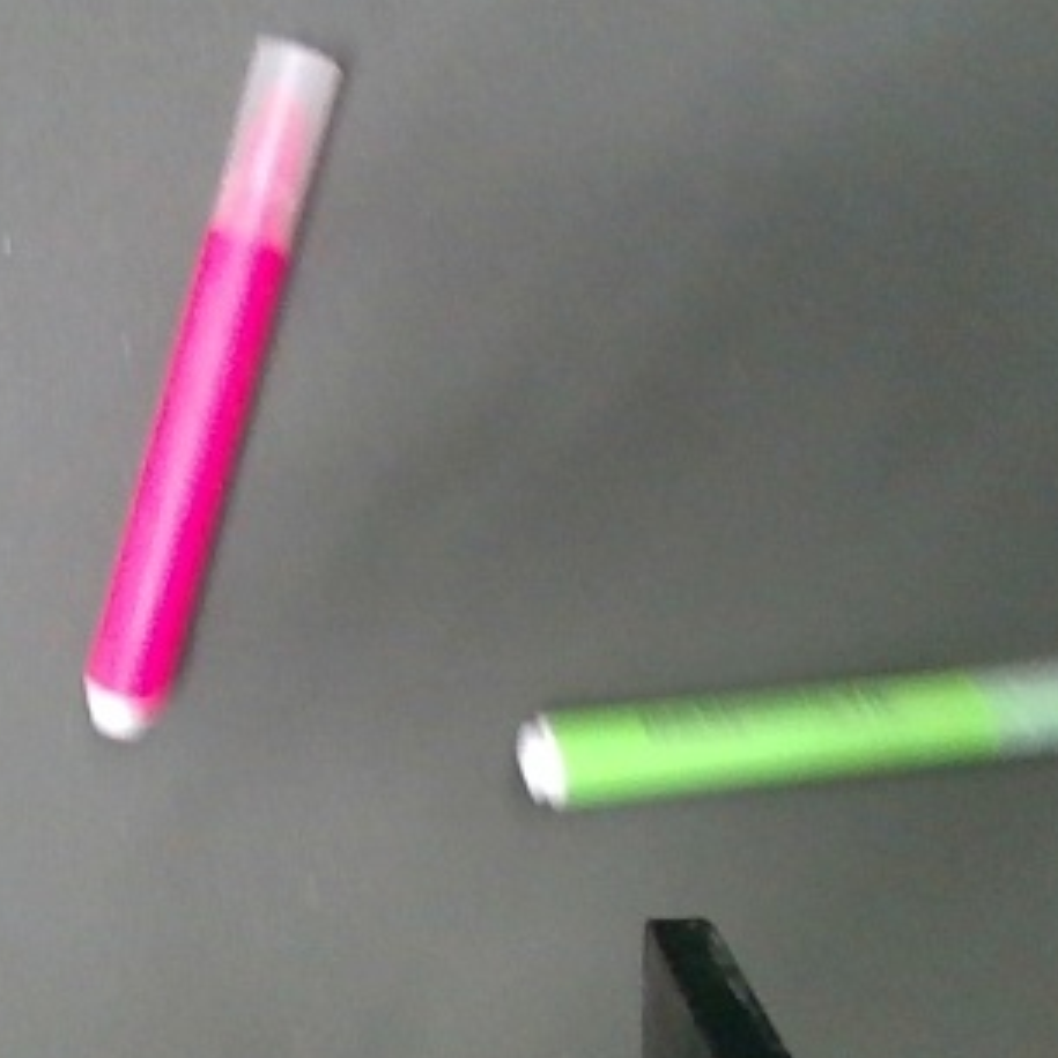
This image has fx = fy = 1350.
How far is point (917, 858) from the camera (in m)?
0.304
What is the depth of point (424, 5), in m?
0.258
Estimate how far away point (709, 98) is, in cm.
26.7
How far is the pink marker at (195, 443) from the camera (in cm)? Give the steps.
Real size ≈ 14.3 cm
Opposite edges: (116, 736), (303, 46)
Size in the image = √((303 − 116)² + (736 − 46)²) = 715 px
Depth = focal length × real size / size in the image = 1350 × 14.3 / 715 = 27.0 cm
